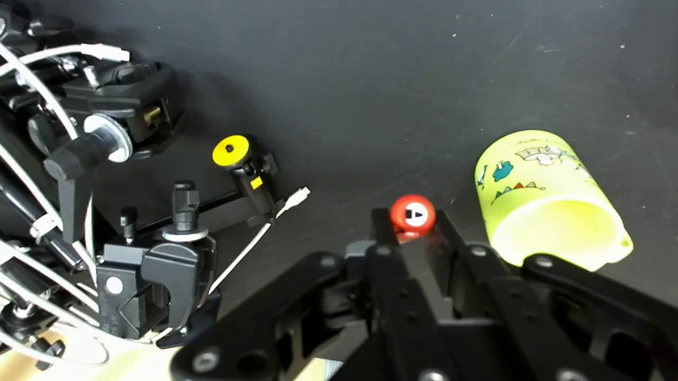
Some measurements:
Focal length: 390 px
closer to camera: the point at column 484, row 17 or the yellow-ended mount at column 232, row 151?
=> the point at column 484, row 17
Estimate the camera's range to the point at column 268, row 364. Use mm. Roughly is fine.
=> 85 millimeters
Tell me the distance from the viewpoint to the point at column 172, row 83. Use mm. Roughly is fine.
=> 306 millimeters
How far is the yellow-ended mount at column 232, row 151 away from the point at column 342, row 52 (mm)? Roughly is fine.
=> 126 millimeters
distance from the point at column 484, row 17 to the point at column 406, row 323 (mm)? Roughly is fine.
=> 269 millimeters
